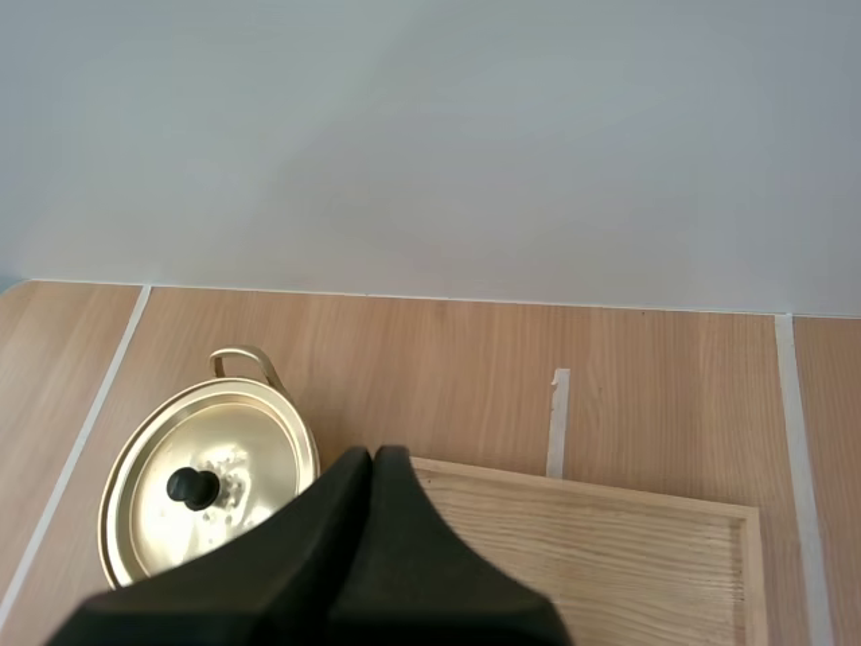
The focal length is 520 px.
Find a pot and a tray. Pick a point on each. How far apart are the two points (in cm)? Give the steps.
Pot: at (201, 478), depth ≈ 35.5 cm
Tray: at (604, 552), depth ≈ 35.3 cm
Difference across the image ≈ 28.0 cm
Depth difference = 35.5 − 35.3 = 0.2 cm
Straight-line distance = √(difference across the image² + depth difference²) = √(28.0² + 0.2²) = 28.0 cm
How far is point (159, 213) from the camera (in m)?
0.428
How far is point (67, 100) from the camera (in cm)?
31.6
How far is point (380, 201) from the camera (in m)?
0.361
